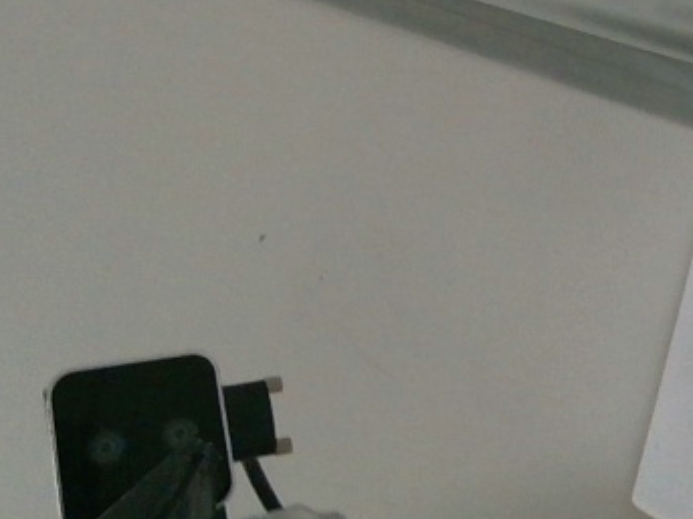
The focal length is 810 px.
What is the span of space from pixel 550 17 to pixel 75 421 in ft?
2.254

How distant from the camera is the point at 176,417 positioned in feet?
0.695

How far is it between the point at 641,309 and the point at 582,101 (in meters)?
0.214

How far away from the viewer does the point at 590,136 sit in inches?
30.46

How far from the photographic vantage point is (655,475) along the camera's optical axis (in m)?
0.704

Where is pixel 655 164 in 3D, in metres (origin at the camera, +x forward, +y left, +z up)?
(0.768, -0.307, 0.095)

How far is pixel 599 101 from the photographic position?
0.776 meters

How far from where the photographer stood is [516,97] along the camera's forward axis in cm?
78.0

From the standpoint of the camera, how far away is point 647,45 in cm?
77.3

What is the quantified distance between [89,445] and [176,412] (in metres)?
0.022

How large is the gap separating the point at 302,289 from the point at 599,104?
0.344 meters

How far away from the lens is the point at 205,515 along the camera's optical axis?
99mm

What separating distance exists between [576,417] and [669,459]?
98 mm

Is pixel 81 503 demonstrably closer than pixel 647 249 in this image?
Yes

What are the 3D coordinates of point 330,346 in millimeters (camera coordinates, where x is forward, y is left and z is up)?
(766, 13, -82)

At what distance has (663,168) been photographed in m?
0.767

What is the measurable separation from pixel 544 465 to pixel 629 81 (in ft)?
1.271

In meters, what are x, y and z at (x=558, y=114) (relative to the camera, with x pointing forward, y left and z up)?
(0.777, -0.210, 0.144)

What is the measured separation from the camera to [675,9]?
0.696 meters
